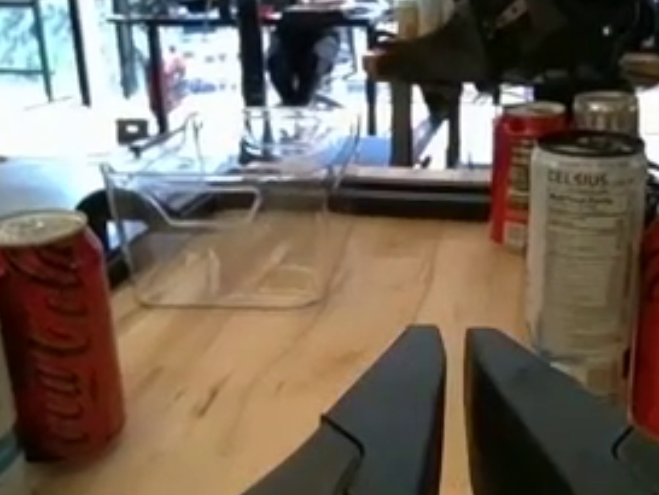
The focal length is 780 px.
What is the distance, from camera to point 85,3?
391.4 centimetres

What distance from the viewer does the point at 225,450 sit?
1.232 feet

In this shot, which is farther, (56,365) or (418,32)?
(418,32)

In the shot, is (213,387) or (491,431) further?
(213,387)

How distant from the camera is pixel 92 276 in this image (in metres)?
0.400

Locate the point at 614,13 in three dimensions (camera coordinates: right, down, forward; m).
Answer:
(0.219, -0.180, 0.580)

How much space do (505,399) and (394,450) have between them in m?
0.017

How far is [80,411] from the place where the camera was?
0.391 meters

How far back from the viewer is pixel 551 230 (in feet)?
1.261

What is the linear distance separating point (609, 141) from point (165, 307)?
0.957 feet

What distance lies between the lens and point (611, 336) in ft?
1.309

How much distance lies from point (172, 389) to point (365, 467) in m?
0.371

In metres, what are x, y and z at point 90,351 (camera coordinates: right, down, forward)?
(-0.119, 0.052, 0.402)

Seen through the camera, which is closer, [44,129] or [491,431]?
[491,431]

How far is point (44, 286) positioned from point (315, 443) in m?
0.339

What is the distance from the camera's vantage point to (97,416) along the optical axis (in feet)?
1.291

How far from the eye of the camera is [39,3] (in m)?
3.916

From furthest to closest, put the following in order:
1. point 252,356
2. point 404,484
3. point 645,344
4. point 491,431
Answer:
point 252,356
point 645,344
point 491,431
point 404,484

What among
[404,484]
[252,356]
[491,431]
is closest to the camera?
[404,484]

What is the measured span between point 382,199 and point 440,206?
50 mm

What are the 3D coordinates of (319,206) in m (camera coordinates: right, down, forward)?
(-0.006, -0.030, 0.572)

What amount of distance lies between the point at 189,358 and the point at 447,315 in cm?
15.6

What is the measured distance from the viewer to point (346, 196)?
67.8 centimetres
